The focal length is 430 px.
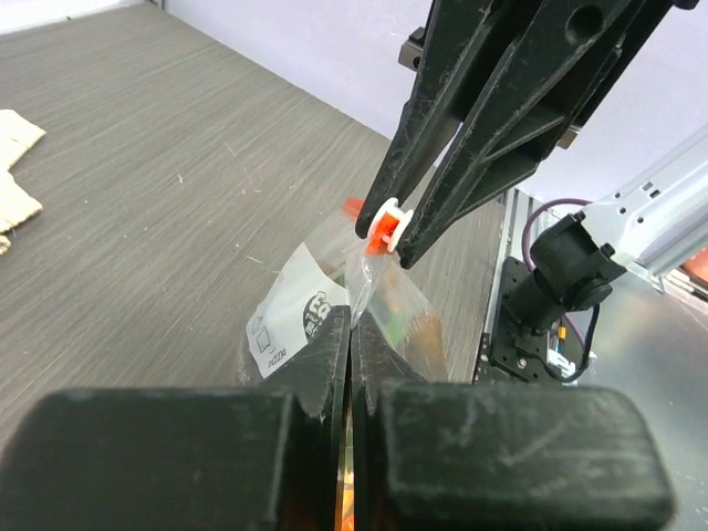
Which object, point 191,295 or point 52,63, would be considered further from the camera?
point 52,63

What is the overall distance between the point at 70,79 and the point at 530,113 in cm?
60.0

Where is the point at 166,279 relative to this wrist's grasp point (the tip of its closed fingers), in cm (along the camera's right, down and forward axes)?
(-17.5, -0.5, 25.7)

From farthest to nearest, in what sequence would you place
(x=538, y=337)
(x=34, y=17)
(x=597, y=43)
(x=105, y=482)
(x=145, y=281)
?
(x=34, y=17) → (x=538, y=337) → (x=145, y=281) → (x=597, y=43) → (x=105, y=482)

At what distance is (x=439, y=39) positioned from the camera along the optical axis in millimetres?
122

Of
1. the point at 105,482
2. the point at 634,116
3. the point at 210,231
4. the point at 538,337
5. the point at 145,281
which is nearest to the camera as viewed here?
the point at 105,482

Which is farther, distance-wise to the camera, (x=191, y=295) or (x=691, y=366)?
(x=691, y=366)

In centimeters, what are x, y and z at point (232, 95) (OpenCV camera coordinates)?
(-18.1, -25.6, 64.5)

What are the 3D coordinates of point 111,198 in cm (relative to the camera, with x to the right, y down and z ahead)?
(-25.0, -7.0, 44.2)

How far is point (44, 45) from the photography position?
56.0 cm

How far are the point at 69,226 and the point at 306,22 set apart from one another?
523mm

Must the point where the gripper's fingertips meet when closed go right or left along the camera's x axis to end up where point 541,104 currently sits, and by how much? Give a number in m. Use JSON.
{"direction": "right", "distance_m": 0.066}

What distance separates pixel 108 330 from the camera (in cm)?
35.7

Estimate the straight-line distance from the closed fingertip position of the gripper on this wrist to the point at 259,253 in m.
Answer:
0.336

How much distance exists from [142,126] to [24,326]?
29.4cm

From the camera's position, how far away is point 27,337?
33.0 centimetres

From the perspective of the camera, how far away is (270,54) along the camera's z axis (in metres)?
0.775

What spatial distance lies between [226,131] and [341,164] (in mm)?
165

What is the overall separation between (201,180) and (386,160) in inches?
16.80

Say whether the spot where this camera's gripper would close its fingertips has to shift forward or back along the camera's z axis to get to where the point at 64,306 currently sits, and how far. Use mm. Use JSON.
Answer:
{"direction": "forward", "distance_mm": 206}

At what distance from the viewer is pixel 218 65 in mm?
686

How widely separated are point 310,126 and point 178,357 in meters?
0.429

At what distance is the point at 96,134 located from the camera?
1.616ft

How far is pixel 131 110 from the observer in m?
0.541

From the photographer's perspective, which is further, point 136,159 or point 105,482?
point 136,159

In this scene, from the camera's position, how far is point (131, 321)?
14.51 inches

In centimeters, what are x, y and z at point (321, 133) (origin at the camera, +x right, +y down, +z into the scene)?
(-5.1, -20.6, 66.7)
